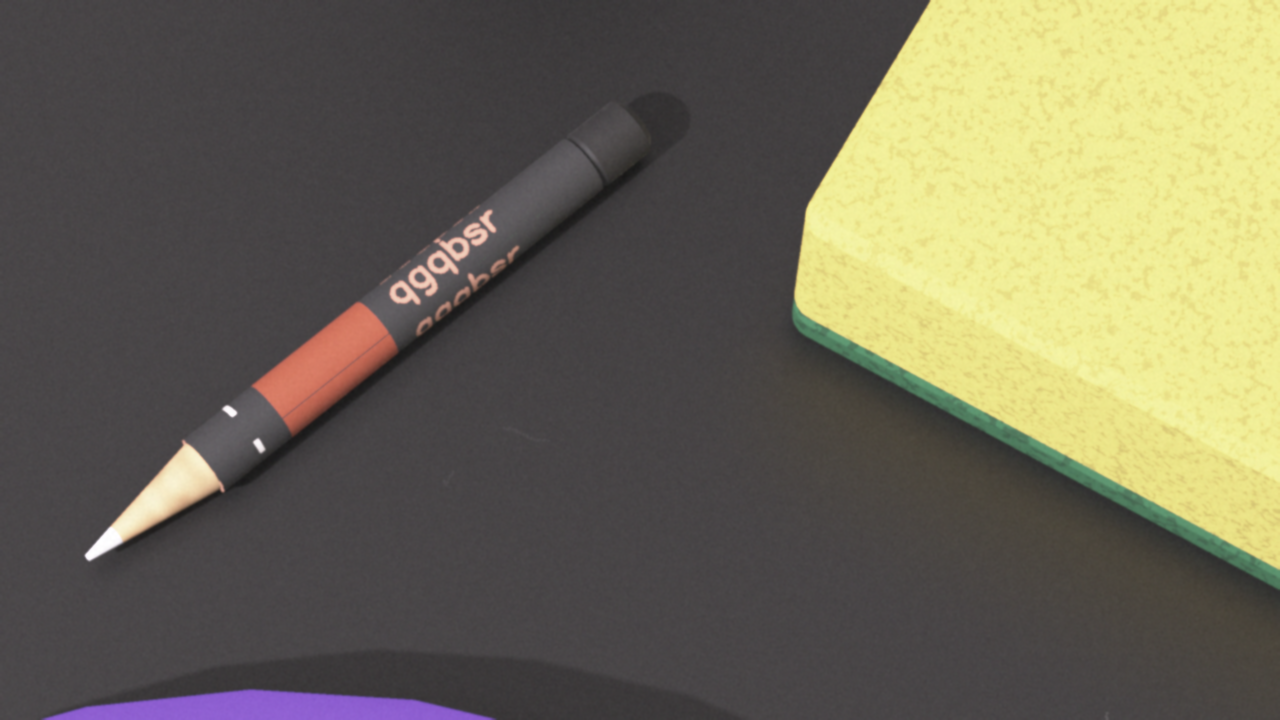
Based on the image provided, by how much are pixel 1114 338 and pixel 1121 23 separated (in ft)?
0.142

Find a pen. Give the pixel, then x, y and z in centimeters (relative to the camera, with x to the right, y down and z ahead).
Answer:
(389, 318), at (-3.3, -0.5, 54.6)

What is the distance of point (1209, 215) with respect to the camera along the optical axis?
521 mm

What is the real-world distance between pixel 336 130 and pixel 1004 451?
101 millimetres

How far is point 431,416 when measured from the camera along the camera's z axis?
0.550m

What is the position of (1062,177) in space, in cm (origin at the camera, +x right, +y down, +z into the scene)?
(5.4, -2.3, 52.2)

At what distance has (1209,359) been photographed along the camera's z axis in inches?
20.25

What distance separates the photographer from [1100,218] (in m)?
0.521

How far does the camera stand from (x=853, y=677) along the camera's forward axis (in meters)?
0.539

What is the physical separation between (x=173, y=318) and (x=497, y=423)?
46 millimetres

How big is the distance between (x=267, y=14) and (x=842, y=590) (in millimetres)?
114

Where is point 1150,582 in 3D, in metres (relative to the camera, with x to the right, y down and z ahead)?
(0.067, 0.029, 0.544)

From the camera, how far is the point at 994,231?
0.520 meters

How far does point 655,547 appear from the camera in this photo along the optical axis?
545mm

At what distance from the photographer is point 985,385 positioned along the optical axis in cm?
53.5
